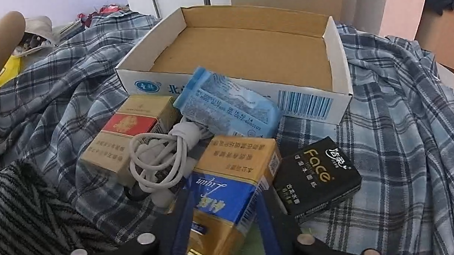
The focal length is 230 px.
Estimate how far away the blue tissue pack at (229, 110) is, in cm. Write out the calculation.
Actual size ~ 7.9 cm
Endpoints: (185, 87), (275, 134)
Size in the image = sqrt((275 - 185)**2 + (134 - 87)**2) = 102 px
Distance = focal length * actual size / size in the image = 230 * 7.9 / 102 = 17.8 cm
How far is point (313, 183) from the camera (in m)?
0.14
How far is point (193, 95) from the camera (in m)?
0.17
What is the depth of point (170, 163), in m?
0.16
